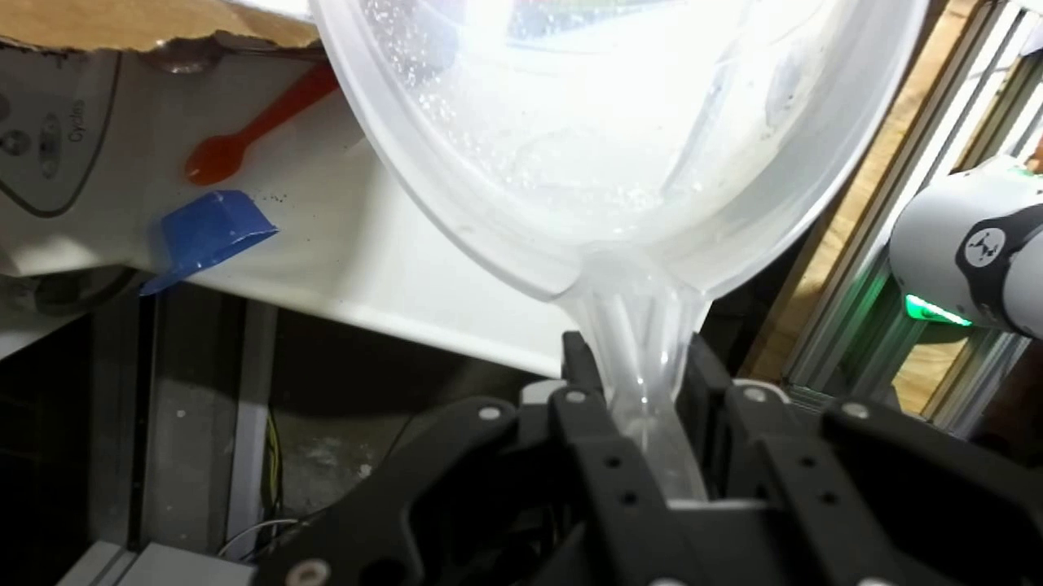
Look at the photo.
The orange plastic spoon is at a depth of 51.0 centimetres.
